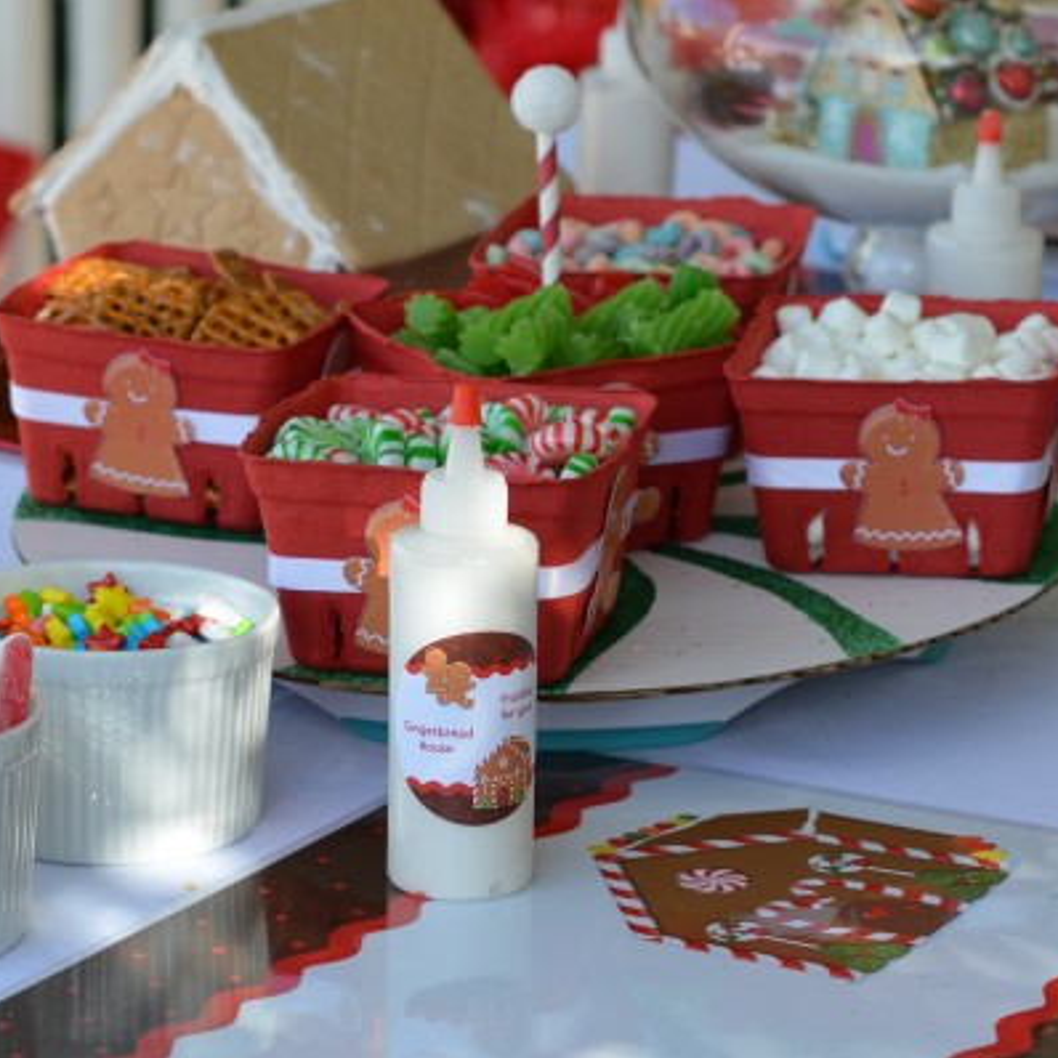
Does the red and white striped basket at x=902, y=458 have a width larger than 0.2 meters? no
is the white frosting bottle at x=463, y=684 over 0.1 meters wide no
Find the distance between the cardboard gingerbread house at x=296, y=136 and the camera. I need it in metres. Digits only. 2.04
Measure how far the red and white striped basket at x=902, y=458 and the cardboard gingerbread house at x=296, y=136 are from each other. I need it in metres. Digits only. 0.45
